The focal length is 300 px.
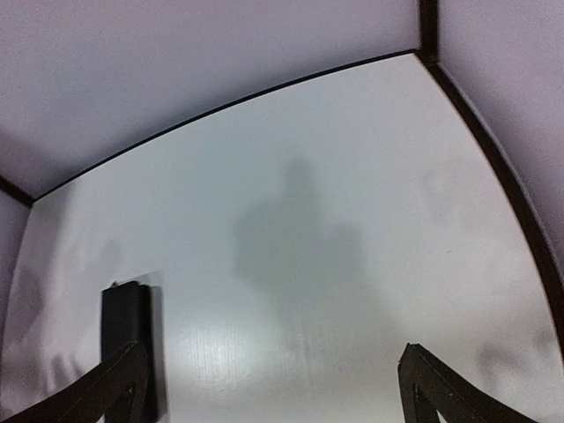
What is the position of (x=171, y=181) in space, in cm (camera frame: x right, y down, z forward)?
(-18.8, -5.6, 52.8)

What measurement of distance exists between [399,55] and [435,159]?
250mm

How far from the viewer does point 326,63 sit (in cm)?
54.3

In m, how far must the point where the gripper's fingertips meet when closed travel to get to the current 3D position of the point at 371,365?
0.245

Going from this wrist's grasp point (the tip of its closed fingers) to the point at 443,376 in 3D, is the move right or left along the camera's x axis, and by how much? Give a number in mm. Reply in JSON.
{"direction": "right", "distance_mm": 48}

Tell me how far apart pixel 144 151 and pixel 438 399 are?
0.662 metres

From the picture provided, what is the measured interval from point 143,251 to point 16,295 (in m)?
0.509

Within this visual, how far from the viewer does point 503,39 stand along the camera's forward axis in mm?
290

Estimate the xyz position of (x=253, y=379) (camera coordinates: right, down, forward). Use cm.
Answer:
(-2.5, 19.9, 32.0)

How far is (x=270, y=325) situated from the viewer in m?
0.345

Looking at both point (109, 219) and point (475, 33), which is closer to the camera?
point (475, 33)

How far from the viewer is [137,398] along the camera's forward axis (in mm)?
81

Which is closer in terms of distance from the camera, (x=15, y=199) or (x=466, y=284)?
(x=466, y=284)

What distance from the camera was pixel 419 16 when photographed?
44.5 centimetres

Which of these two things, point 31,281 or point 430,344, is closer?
point 430,344

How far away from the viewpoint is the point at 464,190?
0.332 metres

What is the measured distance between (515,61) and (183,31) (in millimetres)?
529

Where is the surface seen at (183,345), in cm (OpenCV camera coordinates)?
(-12.3, 18.1, 36.9)

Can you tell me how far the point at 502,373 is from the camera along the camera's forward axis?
0.735ft

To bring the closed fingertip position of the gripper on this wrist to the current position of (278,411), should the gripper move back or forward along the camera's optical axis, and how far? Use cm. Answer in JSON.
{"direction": "forward", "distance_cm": 19.9}

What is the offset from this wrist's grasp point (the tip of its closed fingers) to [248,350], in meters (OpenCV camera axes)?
(-0.031, 0.116, 0.246)

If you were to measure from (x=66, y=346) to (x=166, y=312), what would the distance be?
0.268 meters

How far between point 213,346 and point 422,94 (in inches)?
19.23

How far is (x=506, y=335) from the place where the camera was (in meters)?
0.241

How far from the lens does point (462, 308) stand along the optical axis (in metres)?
0.275

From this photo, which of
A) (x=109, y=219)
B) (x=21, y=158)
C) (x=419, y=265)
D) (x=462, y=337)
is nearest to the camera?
(x=462, y=337)

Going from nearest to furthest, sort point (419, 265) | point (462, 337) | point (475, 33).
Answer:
point (462, 337) → point (419, 265) → point (475, 33)
